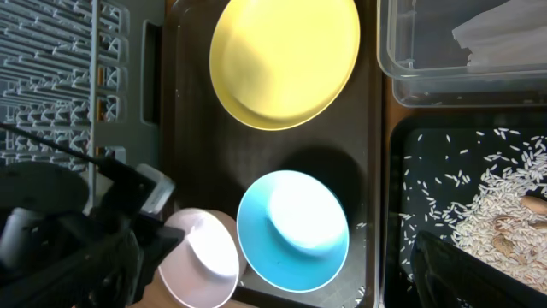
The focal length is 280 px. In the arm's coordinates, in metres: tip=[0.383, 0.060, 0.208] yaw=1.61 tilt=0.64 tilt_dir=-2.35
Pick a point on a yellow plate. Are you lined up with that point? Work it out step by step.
Yellow plate: at (285, 44)
Where the gripper would land if lowered straight down: (365, 190)
Gap right in the image ~ -0.088 m
Gap up in the image ~ 0.168 m
Image right, in the arm's axes = (cos(yaw), sin(yaw)) = (cos(1.61), sin(1.61)) = (-0.039, 0.999)
Image up, in the arm's axes = (-sin(yaw), cos(yaw)) = (-0.999, -0.039)
Move = gap right * image right + gap up * image up = -0.088 * (-0.039, 0.999) + 0.168 * (-0.999, -0.039) = (-0.164, -0.094) m
Target = tip + move = (0.383, 0.060) + (-0.164, -0.094) = (0.219, -0.034) m
Length of the move = sqrt((-0.164)**2 + (-0.094)**2) = 0.189 m
Lined up (within 0.02 m)? 0.189 >= 0.02, so no
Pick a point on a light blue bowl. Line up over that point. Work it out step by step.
Light blue bowl: at (299, 264)
Where the gripper would land if lowered straight down: (365, 190)
Gap right in the image ~ -0.069 m
Gap up in the image ~ -0.084 m
Image right, in the arm's axes = (cos(yaw), sin(yaw)) = (cos(1.61), sin(1.61)) = (-0.039, 0.999)
Image up, in the arm's axes = (-sin(yaw), cos(yaw)) = (-0.999, -0.039)
Move = gap right * image right + gap up * image up = -0.069 * (-0.039, 0.999) + (-0.084) * (-0.999, -0.039) = (0.087, -0.066) m
Target = tip + move = (0.383, 0.060) + (0.087, -0.066) = (0.470, -0.006) m
Length of the move = sqrt(0.087**2 + (-0.066)**2) = 0.109 m
Lined up before moving (within 0.02 m)? 0.109 >= 0.02, so no
